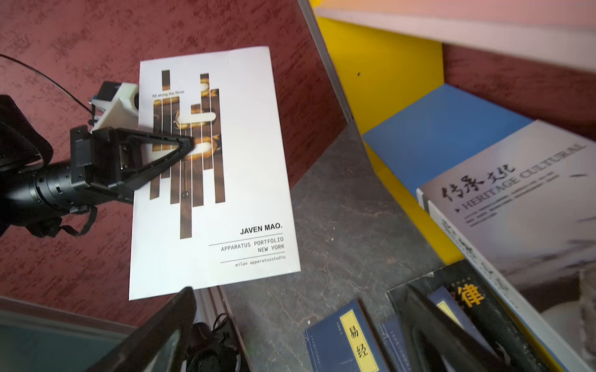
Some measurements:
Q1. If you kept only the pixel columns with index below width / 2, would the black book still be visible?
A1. no

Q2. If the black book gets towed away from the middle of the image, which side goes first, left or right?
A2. right

